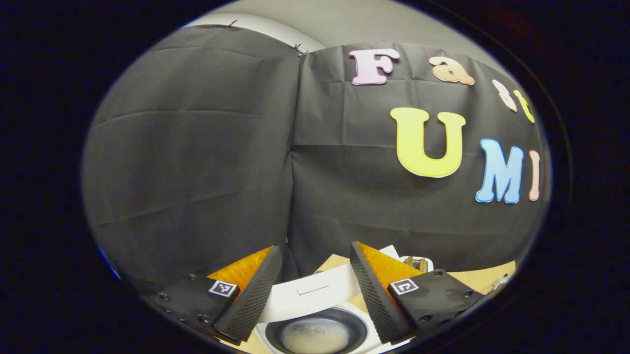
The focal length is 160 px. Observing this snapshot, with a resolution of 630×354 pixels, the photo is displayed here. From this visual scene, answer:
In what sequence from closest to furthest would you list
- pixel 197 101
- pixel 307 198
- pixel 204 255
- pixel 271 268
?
pixel 271 268, pixel 197 101, pixel 204 255, pixel 307 198

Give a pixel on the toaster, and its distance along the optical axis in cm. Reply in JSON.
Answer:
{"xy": [417, 264], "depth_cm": 35.1}

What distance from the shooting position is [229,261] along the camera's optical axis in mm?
638

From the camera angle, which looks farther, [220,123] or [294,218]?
[294,218]

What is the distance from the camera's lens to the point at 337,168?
79.4 cm

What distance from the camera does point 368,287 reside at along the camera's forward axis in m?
0.079

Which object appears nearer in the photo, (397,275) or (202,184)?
(397,275)

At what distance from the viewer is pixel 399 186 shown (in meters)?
0.630

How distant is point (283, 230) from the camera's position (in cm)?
94.3

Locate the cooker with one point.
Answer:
[317,314]

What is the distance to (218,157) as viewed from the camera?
1.942 feet

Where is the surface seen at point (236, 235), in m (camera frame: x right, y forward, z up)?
(-0.403, 0.679, -0.323)

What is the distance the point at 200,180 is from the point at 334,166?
0.644 meters

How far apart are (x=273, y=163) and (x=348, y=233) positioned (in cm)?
59.1

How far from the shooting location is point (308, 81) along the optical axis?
86.2 centimetres

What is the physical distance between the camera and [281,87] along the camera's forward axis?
0.802 m

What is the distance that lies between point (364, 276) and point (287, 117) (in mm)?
959

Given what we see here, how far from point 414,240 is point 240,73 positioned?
4.238ft

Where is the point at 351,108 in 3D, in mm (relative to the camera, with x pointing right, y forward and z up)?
(189, 733, 418)

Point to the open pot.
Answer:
(315, 334)

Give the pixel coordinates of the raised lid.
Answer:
(315, 291)
